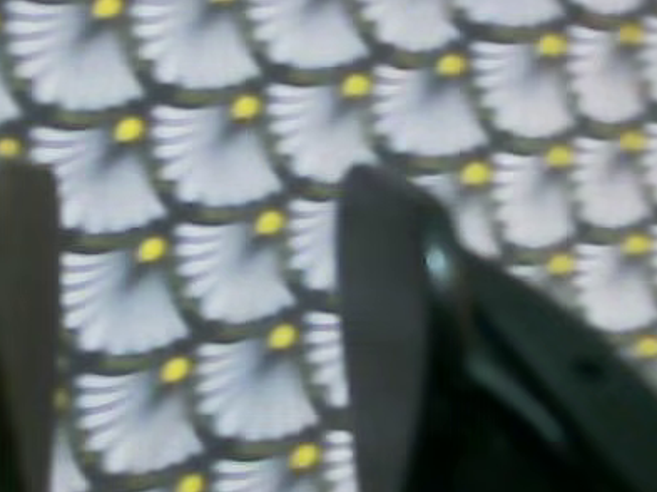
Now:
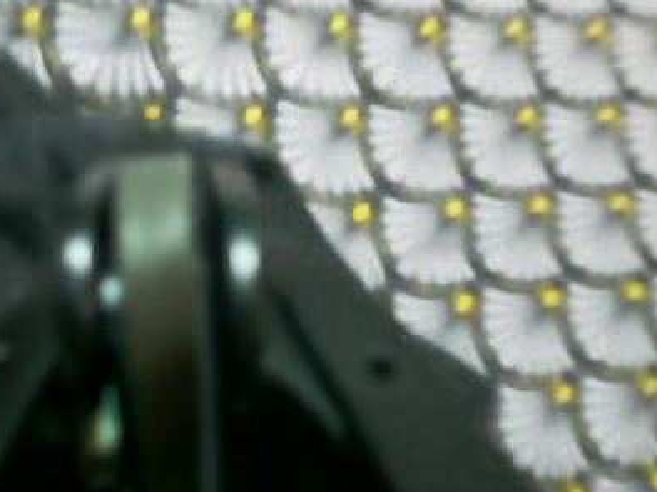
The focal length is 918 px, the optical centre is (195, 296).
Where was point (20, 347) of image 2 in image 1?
on the gripper
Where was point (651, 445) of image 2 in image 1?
out of view
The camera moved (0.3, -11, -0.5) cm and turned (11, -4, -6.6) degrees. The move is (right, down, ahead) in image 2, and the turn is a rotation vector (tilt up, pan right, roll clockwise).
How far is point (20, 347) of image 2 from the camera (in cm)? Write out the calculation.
In image 1: it moves with the camera, so can't triangulate
Estimated depth ≈ 9.0 cm
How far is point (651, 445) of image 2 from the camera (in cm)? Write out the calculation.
In image 1: out of view, so can't triangulate
Estimated depth ≈ 25.4 cm
